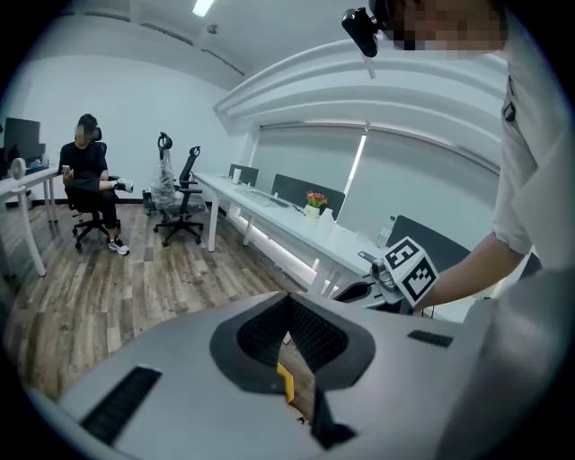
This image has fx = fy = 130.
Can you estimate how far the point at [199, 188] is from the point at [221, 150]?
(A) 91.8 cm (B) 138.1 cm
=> (A) 91.8 cm
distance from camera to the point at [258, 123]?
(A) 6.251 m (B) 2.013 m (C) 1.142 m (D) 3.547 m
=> (B) 2.013 m
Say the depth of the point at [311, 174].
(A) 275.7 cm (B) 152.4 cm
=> (B) 152.4 cm
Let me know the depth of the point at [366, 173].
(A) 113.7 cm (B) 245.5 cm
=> (A) 113.7 cm
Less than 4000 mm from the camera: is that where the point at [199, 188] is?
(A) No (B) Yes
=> (B) Yes
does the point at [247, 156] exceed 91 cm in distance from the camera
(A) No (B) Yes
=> (B) Yes
